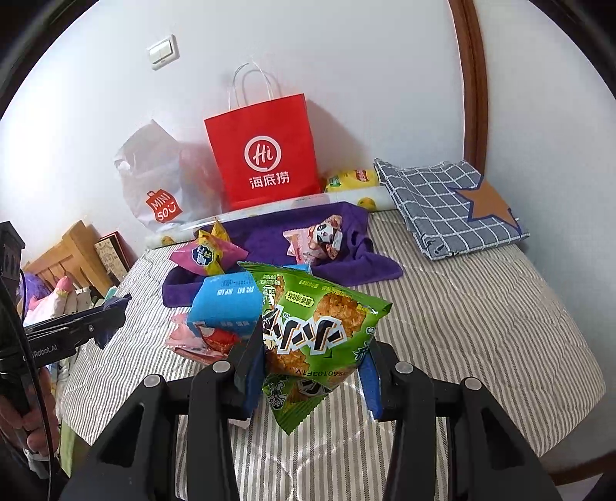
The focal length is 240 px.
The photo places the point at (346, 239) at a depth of 0.367 metres.
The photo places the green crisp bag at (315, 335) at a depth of 0.085 metres.
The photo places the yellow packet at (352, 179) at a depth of 0.553 metres.
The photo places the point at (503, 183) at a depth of 0.451 metres.
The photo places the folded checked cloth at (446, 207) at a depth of 0.415 metres.
